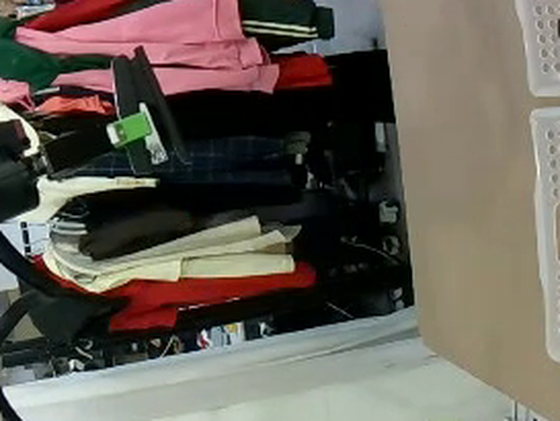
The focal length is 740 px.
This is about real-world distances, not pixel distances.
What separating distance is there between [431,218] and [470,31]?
0.864 feet

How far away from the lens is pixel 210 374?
7.149ft

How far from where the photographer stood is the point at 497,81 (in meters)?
0.754

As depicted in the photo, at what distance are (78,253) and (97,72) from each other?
0.480m

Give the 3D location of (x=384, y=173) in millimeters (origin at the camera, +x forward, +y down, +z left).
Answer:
(3480, -174, -494)

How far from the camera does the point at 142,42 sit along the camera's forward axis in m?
1.777

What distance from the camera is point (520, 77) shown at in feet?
2.337

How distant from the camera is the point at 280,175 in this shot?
6.561 feet

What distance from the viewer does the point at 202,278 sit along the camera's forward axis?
2.042 m

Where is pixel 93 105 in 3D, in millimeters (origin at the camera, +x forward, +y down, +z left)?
(1810, -264, 464)

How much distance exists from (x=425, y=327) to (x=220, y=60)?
3.341 ft

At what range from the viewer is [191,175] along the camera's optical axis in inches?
75.11

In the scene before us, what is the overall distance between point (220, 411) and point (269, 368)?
27.8 centimetres

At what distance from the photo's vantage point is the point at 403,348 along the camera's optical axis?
2.233 metres

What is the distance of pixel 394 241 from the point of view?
130.04 inches

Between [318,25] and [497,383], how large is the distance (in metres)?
1.312

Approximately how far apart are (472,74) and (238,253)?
53.15 inches

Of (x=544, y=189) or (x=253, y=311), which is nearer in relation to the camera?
(x=544, y=189)

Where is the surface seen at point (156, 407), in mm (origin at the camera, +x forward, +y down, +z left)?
(1980, 543, 335)
